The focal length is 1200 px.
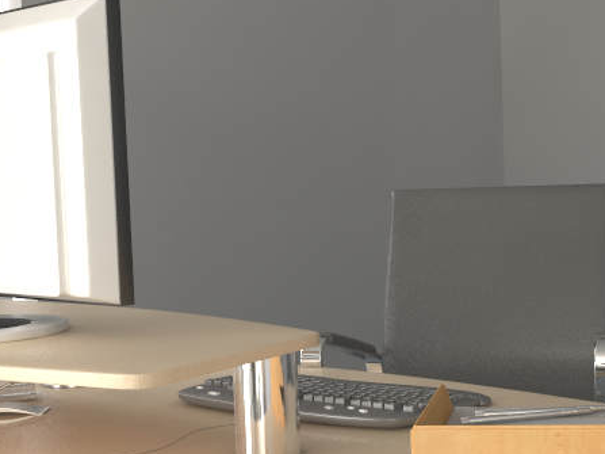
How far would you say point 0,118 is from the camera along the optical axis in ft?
5.05

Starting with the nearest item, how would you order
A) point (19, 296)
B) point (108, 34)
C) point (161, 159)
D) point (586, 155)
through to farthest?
point (108, 34) → point (19, 296) → point (161, 159) → point (586, 155)

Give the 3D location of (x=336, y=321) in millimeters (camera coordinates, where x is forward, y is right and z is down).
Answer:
(4640, 132, 366)

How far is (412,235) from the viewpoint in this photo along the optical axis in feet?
8.47

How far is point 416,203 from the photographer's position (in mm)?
2597

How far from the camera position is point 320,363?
2210 mm

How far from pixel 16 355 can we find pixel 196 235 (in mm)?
2568

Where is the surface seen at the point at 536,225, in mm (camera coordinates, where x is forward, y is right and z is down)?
(2491, 492, -3)

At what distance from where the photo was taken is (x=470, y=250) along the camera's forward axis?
2526 mm

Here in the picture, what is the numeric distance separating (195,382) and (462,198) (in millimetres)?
775

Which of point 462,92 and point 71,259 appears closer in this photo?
point 71,259

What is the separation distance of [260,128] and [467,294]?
1886 mm

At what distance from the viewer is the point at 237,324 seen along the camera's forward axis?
159 centimetres

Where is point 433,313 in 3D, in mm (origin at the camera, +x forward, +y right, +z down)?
(2509, 276, 182)

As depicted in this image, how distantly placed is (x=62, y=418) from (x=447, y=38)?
3.90 meters

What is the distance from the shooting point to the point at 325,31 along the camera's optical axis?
460 cm

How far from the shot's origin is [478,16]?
5.70 m

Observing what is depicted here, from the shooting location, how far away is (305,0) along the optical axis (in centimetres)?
448

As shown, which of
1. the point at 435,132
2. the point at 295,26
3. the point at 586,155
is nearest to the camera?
the point at 295,26

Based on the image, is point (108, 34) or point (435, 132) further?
point (435, 132)

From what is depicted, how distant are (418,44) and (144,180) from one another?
6.16ft

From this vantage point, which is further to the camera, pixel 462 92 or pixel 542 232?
pixel 462 92

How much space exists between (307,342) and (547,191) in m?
1.19
